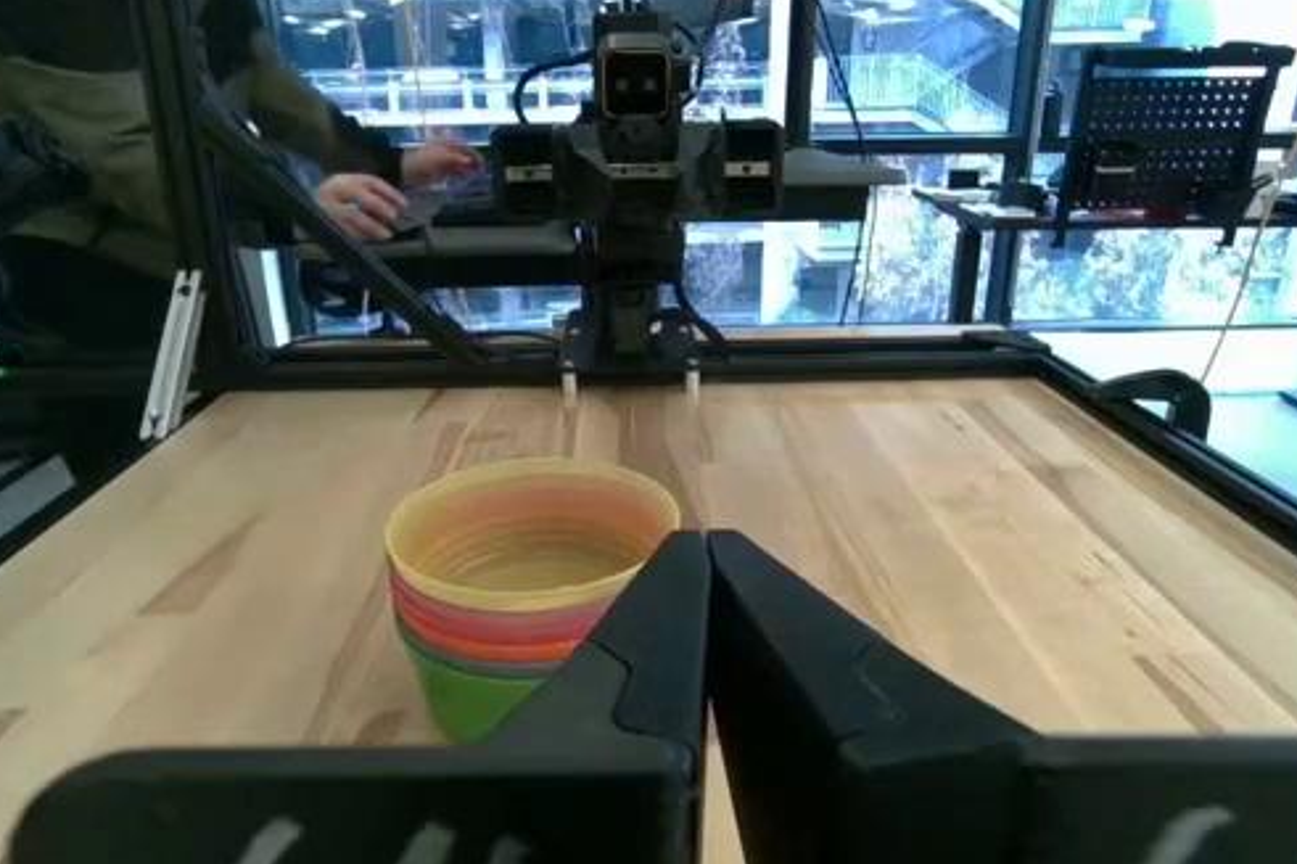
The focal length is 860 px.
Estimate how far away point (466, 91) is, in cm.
351.8
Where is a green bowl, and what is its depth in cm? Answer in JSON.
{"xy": [471, 704], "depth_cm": 31.4}
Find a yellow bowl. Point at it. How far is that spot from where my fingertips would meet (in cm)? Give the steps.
Where the fingertips would meet: pixel (715, 563), depth ≈ 10.9 cm
Yellow bowl: pixel (524, 537), depth ≈ 37.9 cm
Ahead = object depth - fingertip depth = 37.9 - 10.9 = 27.0 cm
Right of the fingertips ≈ -5.8 cm
Down from the fingertips ≈ 3.5 cm
Distance = √(ahead² + right² + down²) = √(27.0² + (-5.8)² + 3.5²) = 27.8 cm
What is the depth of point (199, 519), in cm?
52.9
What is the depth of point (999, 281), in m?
3.515
